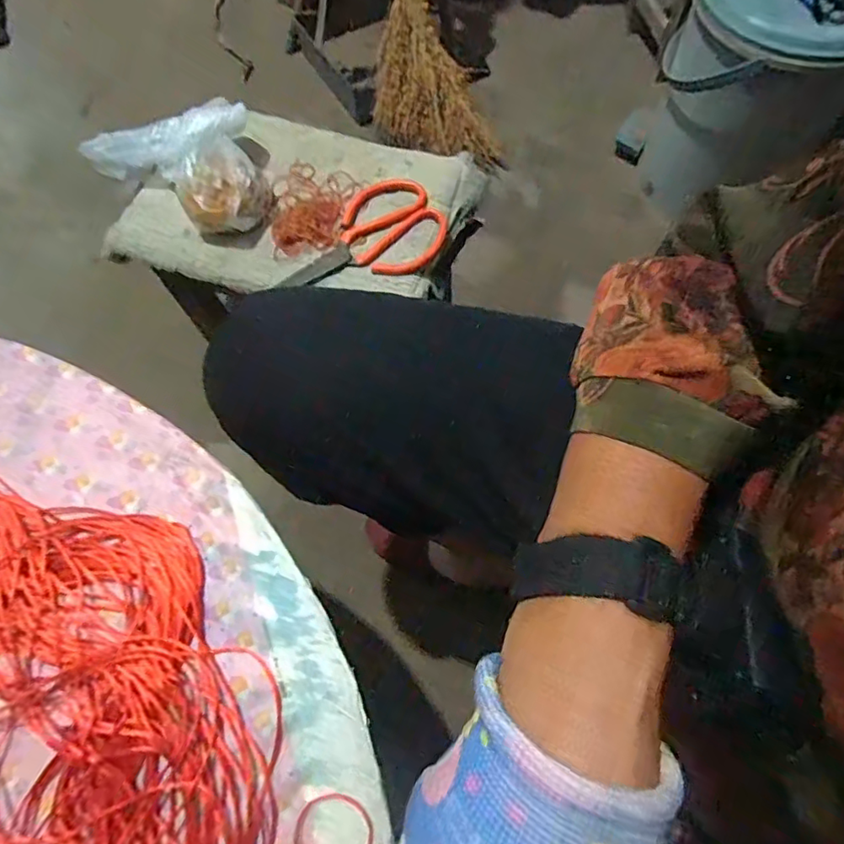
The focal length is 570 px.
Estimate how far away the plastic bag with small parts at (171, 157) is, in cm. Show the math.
Opposite edges: (83, 156), (246, 107)
True size ≈ 16.9 cm
Apparent size = sqrt((246 - 83)^2 + (156 - 107)^2) = 170 px
Depth = focal length * true size / apparent size = 570 * 16.9 / 170 = 56.7 cm
